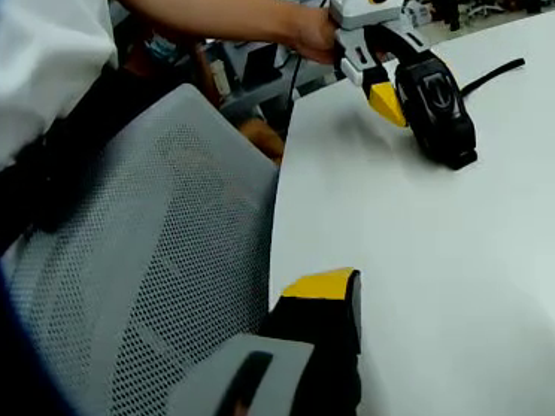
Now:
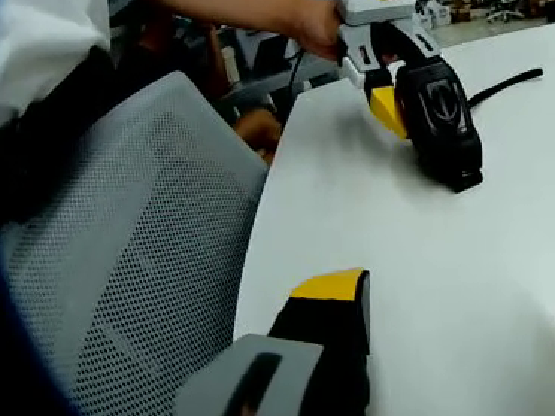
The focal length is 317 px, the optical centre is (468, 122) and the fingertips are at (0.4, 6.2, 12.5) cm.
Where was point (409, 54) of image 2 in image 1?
[402, 51]
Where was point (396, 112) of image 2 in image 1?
[395, 104]
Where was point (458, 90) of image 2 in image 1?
[451, 81]
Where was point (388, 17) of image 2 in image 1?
[380, 19]
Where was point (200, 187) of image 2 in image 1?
[219, 192]
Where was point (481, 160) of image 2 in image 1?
[475, 141]
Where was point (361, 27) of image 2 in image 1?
[356, 30]
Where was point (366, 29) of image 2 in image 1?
[360, 31]
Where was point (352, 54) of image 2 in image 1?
[350, 55]
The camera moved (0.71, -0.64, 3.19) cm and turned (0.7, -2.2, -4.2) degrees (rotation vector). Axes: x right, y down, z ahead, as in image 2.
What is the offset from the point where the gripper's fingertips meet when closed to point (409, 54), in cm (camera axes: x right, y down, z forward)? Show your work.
In image 1: (402, 51)
Lens distortion: too large to triangulate
Estimated depth ≈ 31.2 cm
Right of the camera ≈ -5.9 cm
Down from the camera ≈ -7.0 cm
Offset = (right, down, depth) - fingertips = (-5.9, -7.0, 31.2) - (0.4, 6.2, 12.5) = (-6.3, -13.2, 18.7) cm
Between the fingers? no
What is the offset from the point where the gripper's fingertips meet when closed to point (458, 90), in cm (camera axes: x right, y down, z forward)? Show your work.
In image 1: (451, 81)
Lens distortion: small
Corrected for the turn = (451, 81) rotated by (-0.7, 2.2, 4.2) degrees = (466, 84)
Parallax in x = 466 - 458 = 8 px, too small to triangulate
Estimated depth ≈ 23.4 cm
Right of the camera = (x - centre x) * depth / focal length = (458 - 468) * 23.4 / 317 = -0.7 cm
Down from the camera = (y - centre y) * depth / focal length = (90 - 122) * 23.4 / 317 = -2.4 cm
Offset = (right, down, depth) - fingertips = (-0.7, -2.4, 23.4) - (0.4, 6.2, 12.5) = (-1.1, -8.6, 10.9) cm
Between the fingers? no
